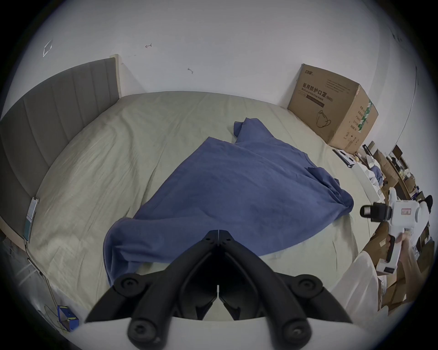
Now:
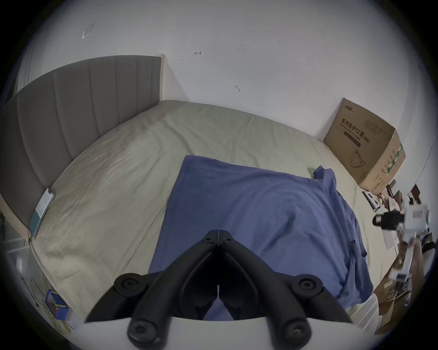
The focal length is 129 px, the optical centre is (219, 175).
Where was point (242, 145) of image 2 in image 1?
[189, 119]
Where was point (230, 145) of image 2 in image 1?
[176, 121]
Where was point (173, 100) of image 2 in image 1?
[131, 95]
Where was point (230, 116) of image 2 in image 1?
[184, 97]
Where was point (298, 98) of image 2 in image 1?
[253, 70]
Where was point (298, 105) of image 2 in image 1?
[254, 76]
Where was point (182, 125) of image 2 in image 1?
[135, 114]
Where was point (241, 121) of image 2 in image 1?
[194, 100]
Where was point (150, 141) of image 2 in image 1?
[107, 134]
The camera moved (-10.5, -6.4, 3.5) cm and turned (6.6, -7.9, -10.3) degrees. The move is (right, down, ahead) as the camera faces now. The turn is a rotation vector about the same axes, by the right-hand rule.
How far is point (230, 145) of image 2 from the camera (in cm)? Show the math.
Same point in image 1: (176, 121)
Lens distortion: too large to triangulate
Estimated depth ~ 46.6 cm
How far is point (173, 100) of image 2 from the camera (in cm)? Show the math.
Same point in image 1: (131, 95)
Lens distortion: too large to triangulate
Estimated depth ~ 86.8 cm
